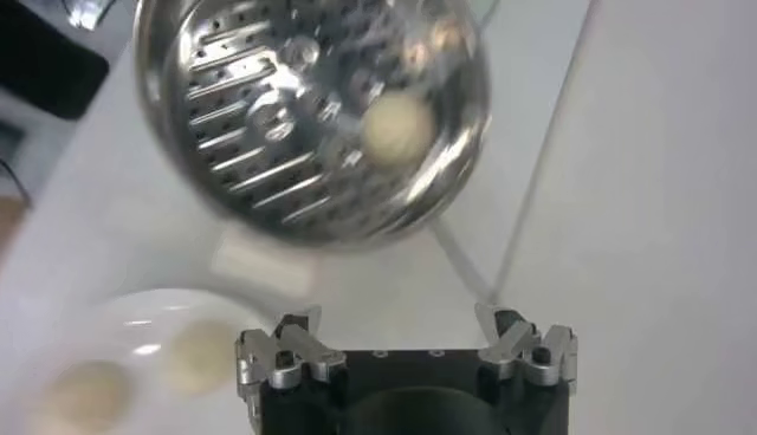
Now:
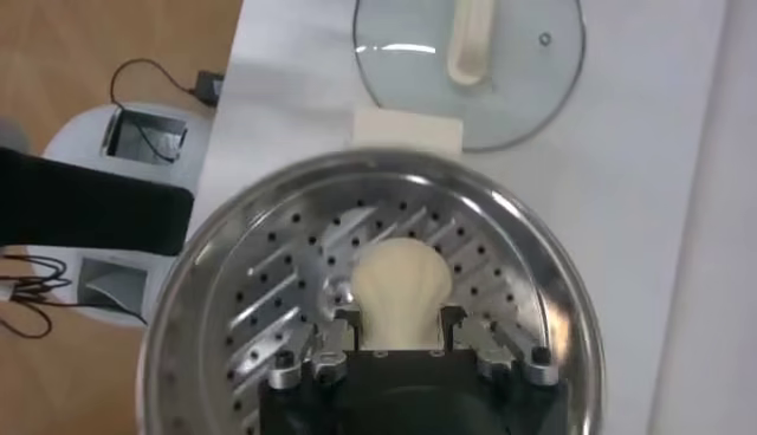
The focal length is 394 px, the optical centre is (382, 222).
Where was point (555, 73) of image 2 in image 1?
[485, 19]
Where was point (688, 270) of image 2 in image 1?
[536, 185]
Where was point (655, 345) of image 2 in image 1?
[504, 233]
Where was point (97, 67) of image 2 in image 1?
out of view
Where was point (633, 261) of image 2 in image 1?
[503, 169]
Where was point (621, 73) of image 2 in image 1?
[526, 39]
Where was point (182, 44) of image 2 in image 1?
out of view
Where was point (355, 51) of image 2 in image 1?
out of view
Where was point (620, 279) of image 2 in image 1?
[492, 178]
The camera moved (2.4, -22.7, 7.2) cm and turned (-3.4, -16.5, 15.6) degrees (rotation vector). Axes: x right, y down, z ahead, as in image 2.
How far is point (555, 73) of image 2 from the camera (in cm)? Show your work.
Match in image 1: (485, 19)
Lens distortion: small
With the camera's turn undone = (485, 19) rotated by (3.4, 16.5, -15.6) degrees = (550, -76)
Shift in y = -76 − 73 = -149 px
Pixels from centre = -76 − 222 = -298 px
Depth = (focal length × move down − pixels from centre × move ahead) ÷ shift = (394 × (-22.7) − (-298) × 7.2) ÷ (-149) = (-8943.8 − (-2145.6)) ÷ (-149) = -6798.2 ÷ (-149) = 45.6 cm
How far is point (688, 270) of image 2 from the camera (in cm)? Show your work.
Match in image 1: (536, 185)
Lens distortion: small
With the camera's turn undone = (536, 185) rotated by (3.4, 16.5, -15.6) degrees = (666, 88)
Shift in y = 88 − 270 = -182 px
Pixels from centre = 88 − 222 = -134 px
Depth = (focal length × move down − pixels from centre × move ahead) ÷ shift = (394 × (-22.7) − (-134) × 7.2) ÷ (-182) = (-8943.8 − (-964.8)) ÷ (-182) = -7979 ÷ (-182) = 43.8 cm
